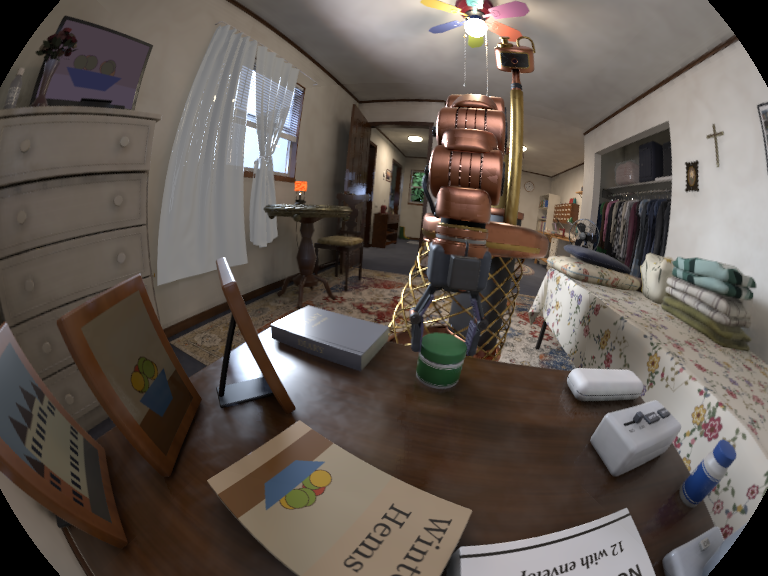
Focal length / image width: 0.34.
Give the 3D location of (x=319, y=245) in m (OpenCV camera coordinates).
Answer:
(-0.606, -0.399, 2.381)

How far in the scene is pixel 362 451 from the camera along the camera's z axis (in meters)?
0.23

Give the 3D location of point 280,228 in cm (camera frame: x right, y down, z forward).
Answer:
(-96.9, -55.7, 227.2)

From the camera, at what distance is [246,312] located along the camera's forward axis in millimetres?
204

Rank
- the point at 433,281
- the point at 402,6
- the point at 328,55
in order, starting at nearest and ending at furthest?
the point at 433,281, the point at 402,6, the point at 328,55

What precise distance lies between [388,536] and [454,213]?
0.967ft

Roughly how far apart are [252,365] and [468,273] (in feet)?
1.04

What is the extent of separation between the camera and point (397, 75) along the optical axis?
2295 mm

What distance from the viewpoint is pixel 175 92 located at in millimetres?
873

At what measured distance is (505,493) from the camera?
0.561 feet

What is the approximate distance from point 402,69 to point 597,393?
3155mm

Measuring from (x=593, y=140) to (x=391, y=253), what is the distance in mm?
3900

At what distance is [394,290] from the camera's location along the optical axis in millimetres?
2597

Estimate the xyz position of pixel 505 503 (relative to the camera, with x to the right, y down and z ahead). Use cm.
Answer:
(10.9, 19.4, 16.0)

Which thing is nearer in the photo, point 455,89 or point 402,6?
point 402,6

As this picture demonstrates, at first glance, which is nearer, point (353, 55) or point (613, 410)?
point (613, 410)

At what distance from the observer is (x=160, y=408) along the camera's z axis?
164 millimetres

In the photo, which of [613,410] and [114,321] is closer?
[114,321]

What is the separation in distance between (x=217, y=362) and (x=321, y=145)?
2887 millimetres

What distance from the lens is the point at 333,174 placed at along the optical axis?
3012 millimetres

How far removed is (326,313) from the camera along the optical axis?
1.572 feet

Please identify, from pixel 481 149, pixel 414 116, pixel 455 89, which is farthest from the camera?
pixel 414 116

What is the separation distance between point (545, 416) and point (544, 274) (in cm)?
505.8
